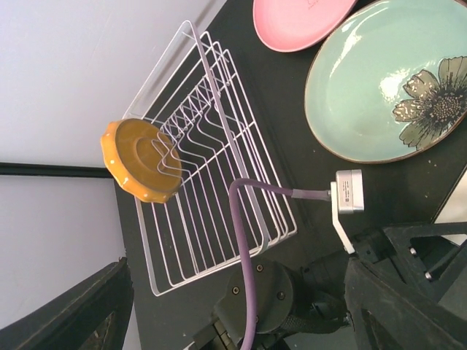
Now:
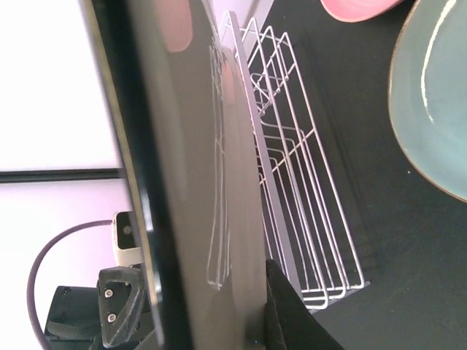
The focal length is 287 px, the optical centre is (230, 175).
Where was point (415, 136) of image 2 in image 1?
[321, 126]
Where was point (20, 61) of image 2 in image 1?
out of view
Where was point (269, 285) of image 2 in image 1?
on the gripper
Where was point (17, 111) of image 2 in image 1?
out of view
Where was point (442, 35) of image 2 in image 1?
[335, 68]
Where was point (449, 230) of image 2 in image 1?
hidden
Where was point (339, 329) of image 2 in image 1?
hidden
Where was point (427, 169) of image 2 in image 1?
[329, 144]
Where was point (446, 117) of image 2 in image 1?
[338, 114]
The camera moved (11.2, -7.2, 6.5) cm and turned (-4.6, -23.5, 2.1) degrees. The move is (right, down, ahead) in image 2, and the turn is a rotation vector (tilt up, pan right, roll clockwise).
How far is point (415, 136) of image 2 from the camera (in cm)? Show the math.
In image 1: (321, 126)
Lens distortion: small
With the camera's turn undone = (321, 126) rotated by (4.6, 23.5, -2.1) degrees = (481, 78)
Disparity in x = 481 − 415 = 66 px
Pixels from centre = 481 − 230 = 251 px
Depth = (focal length × move right − pixels from centre × move ahead) ÷ disparity = (287 × 11.2 − 251 × 6.5) ÷ 66 = (3214.4 − 1631.5) ÷ 66 = 1582.9 ÷ 66 = 24.0 cm
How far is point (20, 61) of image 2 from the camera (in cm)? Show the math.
In image 1: out of view, so can't triangulate
Estimated depth ≈ 52.7 cm
